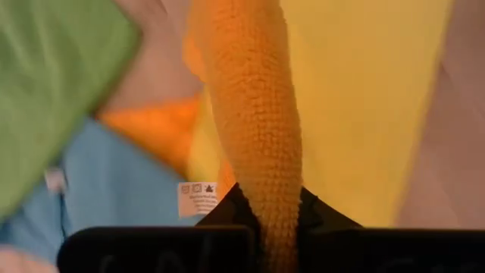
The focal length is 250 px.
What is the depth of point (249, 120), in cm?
7.7
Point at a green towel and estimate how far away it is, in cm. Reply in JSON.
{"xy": [70, 38], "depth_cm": 25.4}
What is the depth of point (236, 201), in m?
0.072
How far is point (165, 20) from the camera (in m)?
0.243
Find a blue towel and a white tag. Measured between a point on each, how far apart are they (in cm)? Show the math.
Blue towel: pixel (120, 194), depth ≈ 23.1 cm
White tag: pixel (198, 193), depth ≈ 21.4 cm
Gap in the image plane ≈ 7.7 cm
Depth gap = 23.1 - 21.4 = 1.7 cm
Distance = sqrt(gap in the image plane^2 + depth gap^2) = sqrt(7.7^2 + 1.7^2) = 7.9 cm
